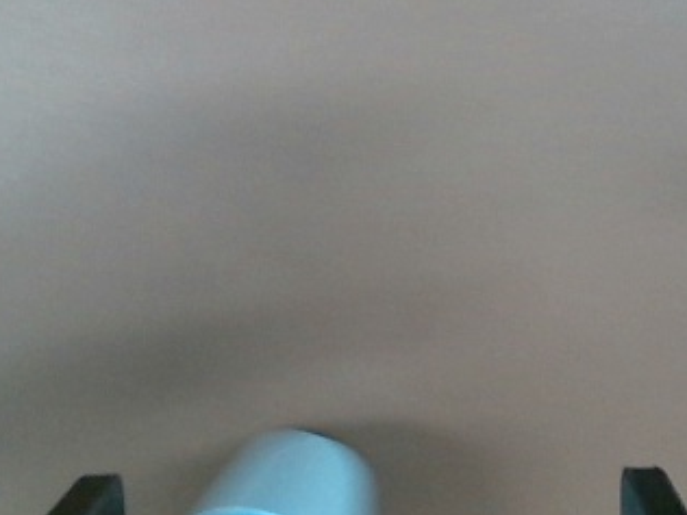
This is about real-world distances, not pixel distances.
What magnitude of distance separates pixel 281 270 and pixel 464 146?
10.3 centimetres

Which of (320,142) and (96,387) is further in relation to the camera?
(96,387)

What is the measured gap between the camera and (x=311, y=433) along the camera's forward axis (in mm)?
419

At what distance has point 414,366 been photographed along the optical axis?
1.316ft

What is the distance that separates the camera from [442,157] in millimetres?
366

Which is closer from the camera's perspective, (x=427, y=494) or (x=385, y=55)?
(x=385, y=55)

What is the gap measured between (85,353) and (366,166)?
16.7 cm

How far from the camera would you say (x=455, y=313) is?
389 millimetres

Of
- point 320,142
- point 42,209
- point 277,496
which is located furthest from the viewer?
point 42,209

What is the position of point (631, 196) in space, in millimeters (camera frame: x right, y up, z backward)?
(126, 26, -357)

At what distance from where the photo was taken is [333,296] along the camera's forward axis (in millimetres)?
397

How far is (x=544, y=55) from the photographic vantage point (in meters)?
0.344

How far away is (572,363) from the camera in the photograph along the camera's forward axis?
387 millimetres

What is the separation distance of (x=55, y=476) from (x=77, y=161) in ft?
0.548

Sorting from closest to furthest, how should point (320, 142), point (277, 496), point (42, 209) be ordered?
point (277, 496) → point (320, 142) → point (42, 209)

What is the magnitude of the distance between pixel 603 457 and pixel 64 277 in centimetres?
27.0

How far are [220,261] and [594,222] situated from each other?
17.2 centimetres

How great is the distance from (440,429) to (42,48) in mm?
252

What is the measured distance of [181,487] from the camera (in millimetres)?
443

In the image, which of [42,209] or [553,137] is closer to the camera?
[553,137]

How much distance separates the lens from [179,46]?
1.212ft

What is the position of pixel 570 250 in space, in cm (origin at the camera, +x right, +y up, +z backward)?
(10.2, 0.3, -37.0)

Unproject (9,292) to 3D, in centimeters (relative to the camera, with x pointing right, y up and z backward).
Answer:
(-15.8, -1.6, -42.3)
